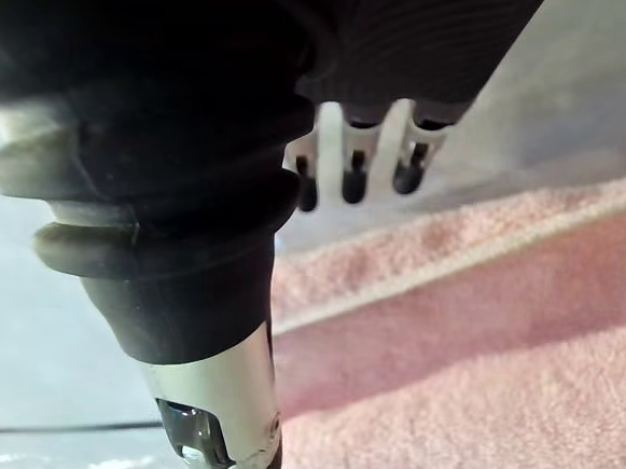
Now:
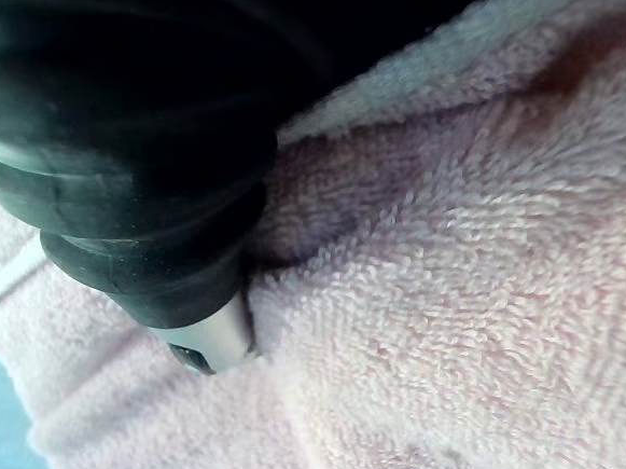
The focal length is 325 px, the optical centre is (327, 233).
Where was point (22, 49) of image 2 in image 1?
on the gripper
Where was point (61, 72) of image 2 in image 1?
on the gripper
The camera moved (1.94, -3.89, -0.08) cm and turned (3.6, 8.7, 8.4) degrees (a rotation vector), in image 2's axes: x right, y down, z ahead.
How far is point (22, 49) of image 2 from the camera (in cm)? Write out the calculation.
Match in image 1: it moves with the camera, so can't triangulate
Depth: about 2.9 cm
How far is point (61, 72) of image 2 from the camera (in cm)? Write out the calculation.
Match in image 1: it moves with the camera, so can't triangulate
Depth: about 3.5 cm
